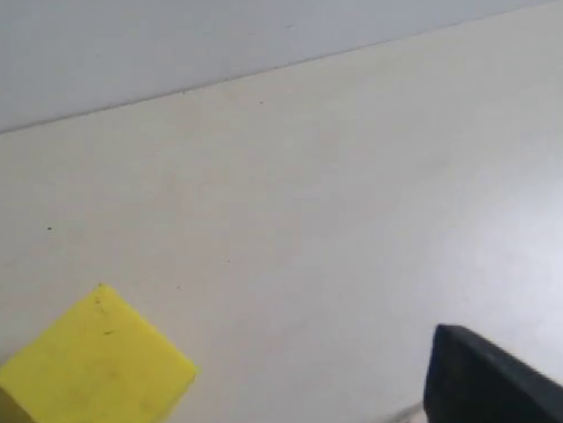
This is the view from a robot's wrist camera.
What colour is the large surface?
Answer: It is a pale off-white.
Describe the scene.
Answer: A pale, mostly bare surface with a few dark specks fills most of the view, with a greyish band beyond its far edge. A bright yellow, roughly square-cornered object is at the lower left, partly cut off by the frame. A dark, blurry shape, perhaps part of the gripper, reaches in at the lower right.
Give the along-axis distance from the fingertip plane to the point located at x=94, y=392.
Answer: 7.9cm.
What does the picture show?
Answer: It shows a pale surface with a bright yellow, square-cornered object at the lower left and a dark shape at the lower right.
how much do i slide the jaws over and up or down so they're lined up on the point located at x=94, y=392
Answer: Left by 4.7cm, down by 7.0cm.
